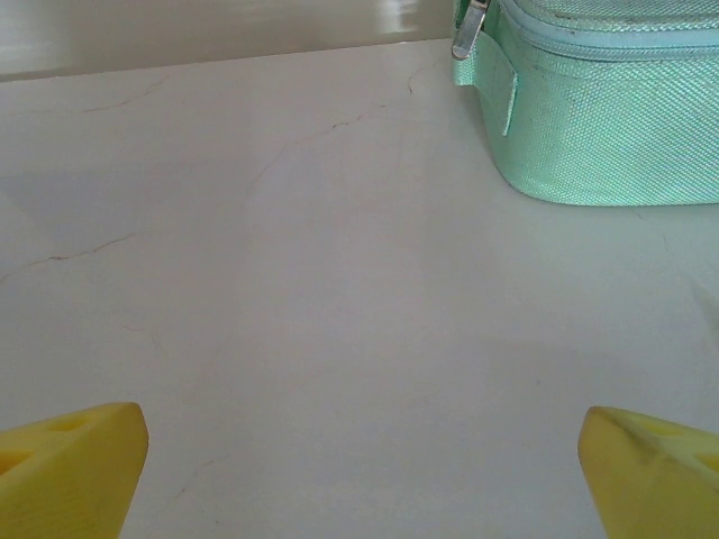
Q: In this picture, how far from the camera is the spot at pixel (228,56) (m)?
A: 0.416 metres.
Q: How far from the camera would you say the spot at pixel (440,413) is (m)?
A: 0.167 metres.
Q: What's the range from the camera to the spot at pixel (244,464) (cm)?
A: 16.3 centimetres.
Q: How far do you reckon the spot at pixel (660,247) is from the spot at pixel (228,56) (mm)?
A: 388 millimetres.
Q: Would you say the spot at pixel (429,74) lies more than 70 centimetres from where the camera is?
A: No.
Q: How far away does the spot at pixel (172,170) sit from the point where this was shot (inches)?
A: 11.4 inches.
